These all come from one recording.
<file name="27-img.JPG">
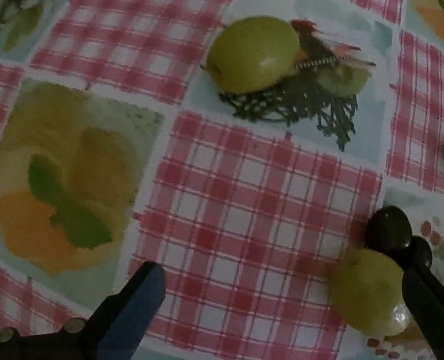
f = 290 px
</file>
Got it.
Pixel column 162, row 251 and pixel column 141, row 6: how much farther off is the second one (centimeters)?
~2.4 cm
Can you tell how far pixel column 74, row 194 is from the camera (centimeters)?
~14.7 cm
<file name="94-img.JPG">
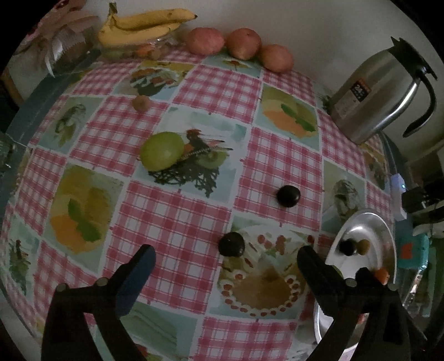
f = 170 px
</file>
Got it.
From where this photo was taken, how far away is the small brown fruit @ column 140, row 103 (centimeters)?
~18.7 cm
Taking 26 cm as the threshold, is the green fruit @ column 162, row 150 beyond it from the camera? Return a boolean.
False
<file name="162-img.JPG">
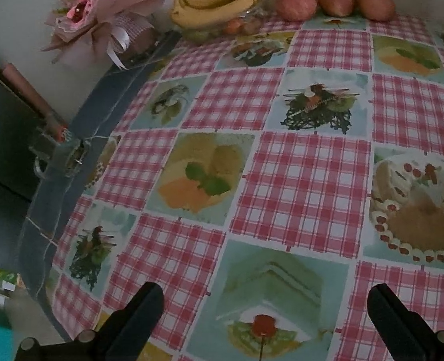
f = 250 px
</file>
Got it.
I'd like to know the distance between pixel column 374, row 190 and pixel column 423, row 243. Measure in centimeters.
~6.8 cm
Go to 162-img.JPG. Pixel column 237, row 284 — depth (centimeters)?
~20.2 cm
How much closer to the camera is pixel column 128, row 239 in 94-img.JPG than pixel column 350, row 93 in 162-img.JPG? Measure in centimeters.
10.0 cm
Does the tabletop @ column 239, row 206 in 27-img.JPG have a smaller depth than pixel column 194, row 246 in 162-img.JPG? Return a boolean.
True
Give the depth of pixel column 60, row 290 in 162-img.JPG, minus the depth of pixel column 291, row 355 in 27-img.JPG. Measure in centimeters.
15.8 cm
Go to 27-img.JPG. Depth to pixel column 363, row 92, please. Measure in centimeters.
~15.8 cm
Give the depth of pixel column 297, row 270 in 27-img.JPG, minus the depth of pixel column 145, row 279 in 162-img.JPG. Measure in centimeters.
-9.8 cm
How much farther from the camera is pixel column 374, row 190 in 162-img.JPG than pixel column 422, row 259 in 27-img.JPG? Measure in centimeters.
7.2 cm
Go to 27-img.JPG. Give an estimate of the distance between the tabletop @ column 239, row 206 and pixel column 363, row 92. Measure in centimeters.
~10.4 cm
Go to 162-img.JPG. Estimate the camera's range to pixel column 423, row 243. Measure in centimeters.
~15.3 cm
